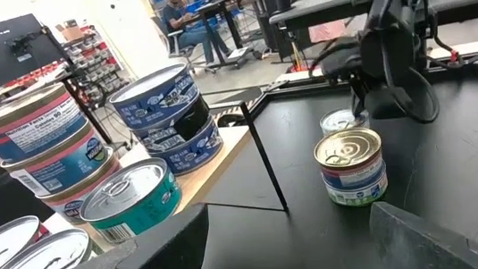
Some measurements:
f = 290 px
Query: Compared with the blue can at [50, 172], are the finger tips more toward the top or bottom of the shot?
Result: bottom
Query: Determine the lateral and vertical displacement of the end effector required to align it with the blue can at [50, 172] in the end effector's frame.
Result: 208 millimetres left, 43 millimetres down
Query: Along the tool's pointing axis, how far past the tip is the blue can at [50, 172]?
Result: 148 millimetres
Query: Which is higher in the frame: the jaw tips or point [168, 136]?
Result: point [168, 136]
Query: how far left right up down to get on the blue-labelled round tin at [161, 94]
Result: 107 millimetres left, 24 millimetres up
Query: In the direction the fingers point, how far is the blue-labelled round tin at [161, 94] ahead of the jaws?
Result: 178 millimetres
